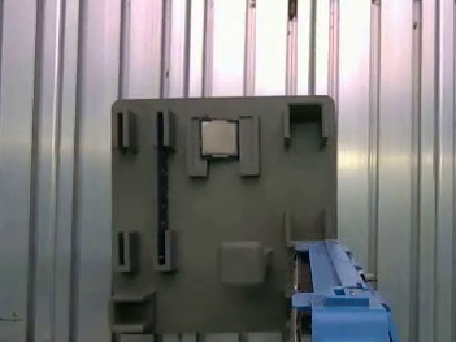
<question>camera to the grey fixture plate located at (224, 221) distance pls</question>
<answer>Roughly 47.8 centimetres</answer>
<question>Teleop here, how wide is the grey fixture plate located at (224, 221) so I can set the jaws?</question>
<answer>Roughly 20.7 centimetres</answer>
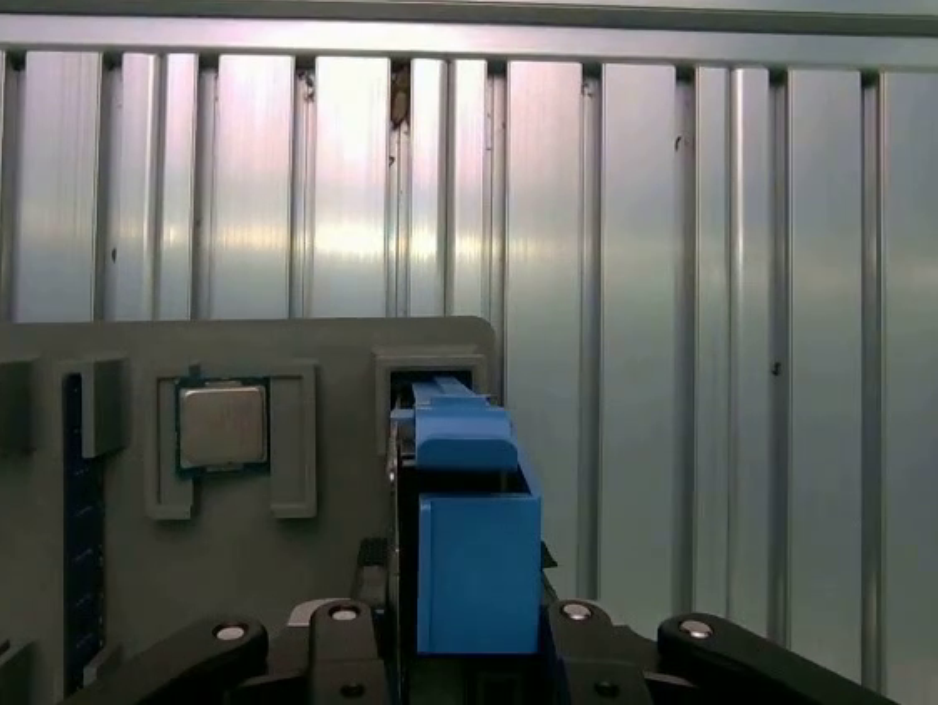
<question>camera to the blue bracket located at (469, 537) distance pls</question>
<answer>Roughly 11.1 centimetres</answer>
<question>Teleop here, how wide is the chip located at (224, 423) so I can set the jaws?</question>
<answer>Roughly 3.2 centimetres</answer>
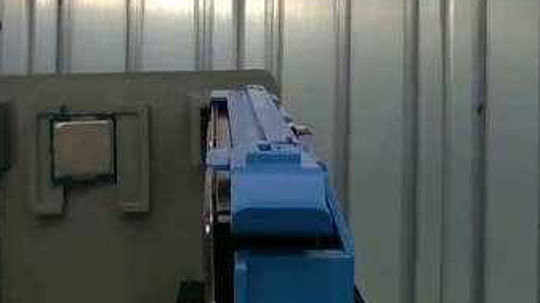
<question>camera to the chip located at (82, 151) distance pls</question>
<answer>Roughly 34.6 centimetres</answer>
